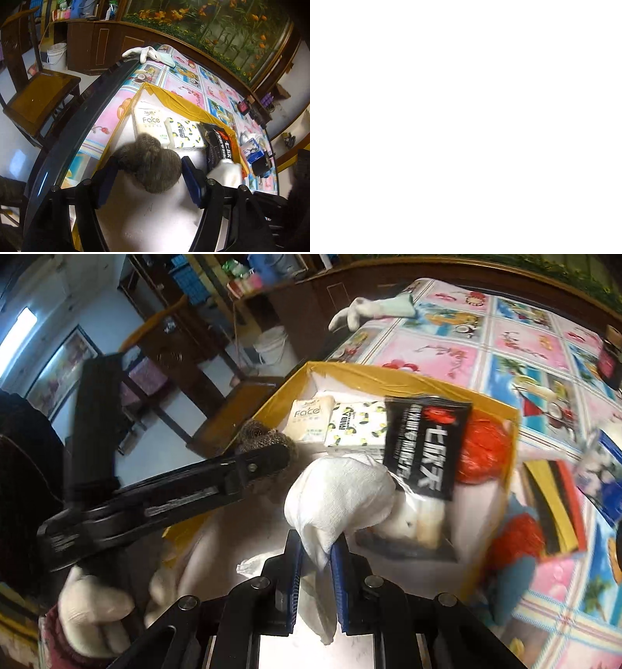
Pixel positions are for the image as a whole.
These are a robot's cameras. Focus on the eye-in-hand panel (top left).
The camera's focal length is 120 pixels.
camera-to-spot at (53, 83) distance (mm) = 505
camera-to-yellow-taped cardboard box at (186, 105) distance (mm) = 218
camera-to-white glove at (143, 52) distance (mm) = 316
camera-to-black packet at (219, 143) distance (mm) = 169
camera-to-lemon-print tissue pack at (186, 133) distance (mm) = 186
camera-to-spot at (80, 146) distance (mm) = 149
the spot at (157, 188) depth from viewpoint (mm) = 92
